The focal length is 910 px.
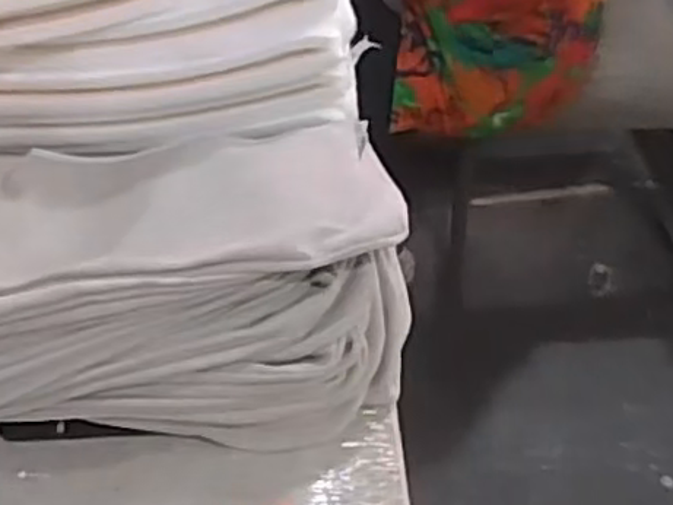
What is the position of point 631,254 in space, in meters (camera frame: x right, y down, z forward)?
(0.599, 0.004, 1.863)

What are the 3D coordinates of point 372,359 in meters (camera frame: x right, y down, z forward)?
(0.033, 0.098, 0.835)

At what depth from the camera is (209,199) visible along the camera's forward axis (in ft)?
2.87

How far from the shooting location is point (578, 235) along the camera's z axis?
1.86 m

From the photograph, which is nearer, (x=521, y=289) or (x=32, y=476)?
(x=32, y=476)

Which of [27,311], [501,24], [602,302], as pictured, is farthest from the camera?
[602,302]

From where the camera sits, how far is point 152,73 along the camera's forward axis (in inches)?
39.66

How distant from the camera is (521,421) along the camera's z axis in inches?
65.02

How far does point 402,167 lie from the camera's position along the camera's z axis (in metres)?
1.90

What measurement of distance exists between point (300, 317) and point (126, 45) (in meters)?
0.39

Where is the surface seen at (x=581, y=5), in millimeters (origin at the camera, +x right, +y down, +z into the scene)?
(401, -405, 1498)

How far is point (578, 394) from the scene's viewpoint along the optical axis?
1687 millimetres

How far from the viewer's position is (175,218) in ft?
2.81

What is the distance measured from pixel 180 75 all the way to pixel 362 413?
42.8cm

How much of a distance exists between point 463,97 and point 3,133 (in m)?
0.80

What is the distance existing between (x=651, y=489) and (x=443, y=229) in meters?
0.65

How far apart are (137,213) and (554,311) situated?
1.19 m

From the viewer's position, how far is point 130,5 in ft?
3.08

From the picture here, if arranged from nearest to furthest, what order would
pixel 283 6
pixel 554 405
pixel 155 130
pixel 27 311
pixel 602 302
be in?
pixel 27 311 < pixel 283 6 < pixel 155 130 < pixel 554 405 < pixel 602 302

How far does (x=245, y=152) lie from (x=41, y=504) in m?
0.39

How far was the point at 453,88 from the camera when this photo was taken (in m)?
1.53

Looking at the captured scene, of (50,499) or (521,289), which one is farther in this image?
(521,289)

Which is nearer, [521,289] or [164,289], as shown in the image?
[164,289]
